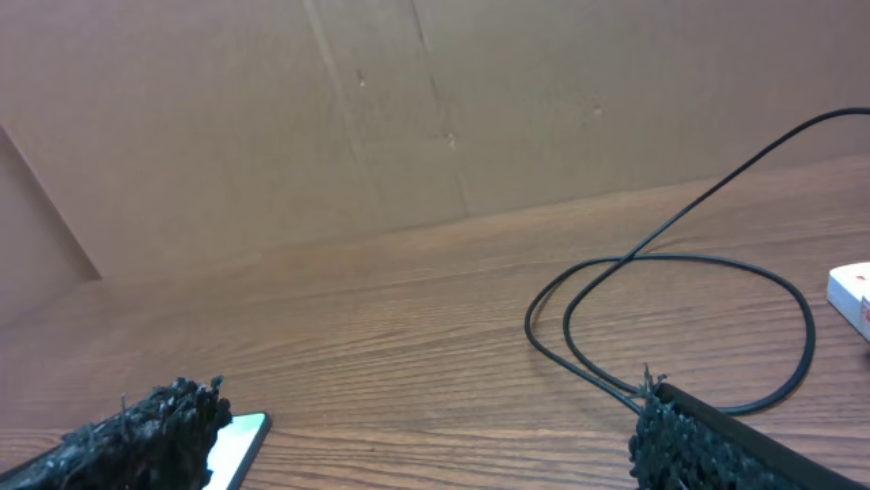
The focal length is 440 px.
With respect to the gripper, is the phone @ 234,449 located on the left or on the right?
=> left
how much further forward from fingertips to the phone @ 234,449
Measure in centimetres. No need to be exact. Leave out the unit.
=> 18
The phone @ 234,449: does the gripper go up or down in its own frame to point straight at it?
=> down
